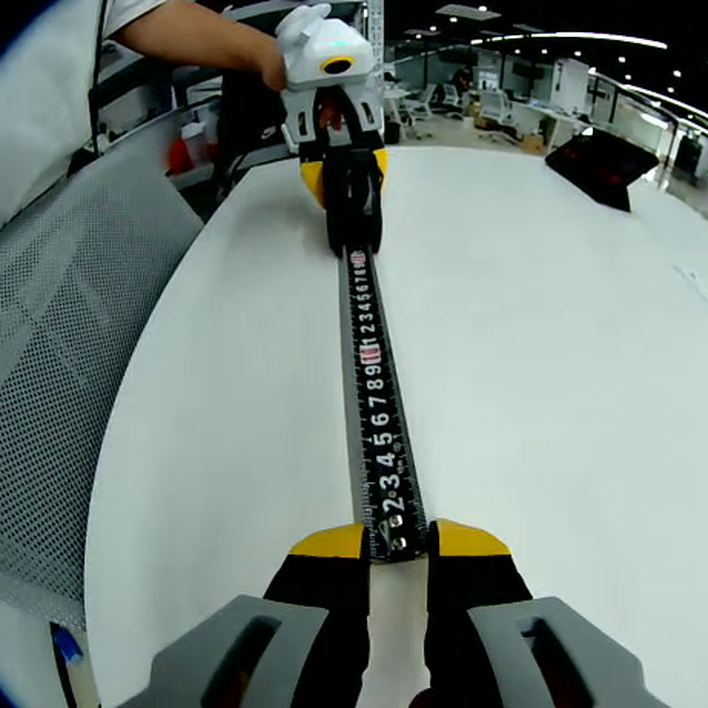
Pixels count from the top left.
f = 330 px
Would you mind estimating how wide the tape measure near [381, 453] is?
0.03m
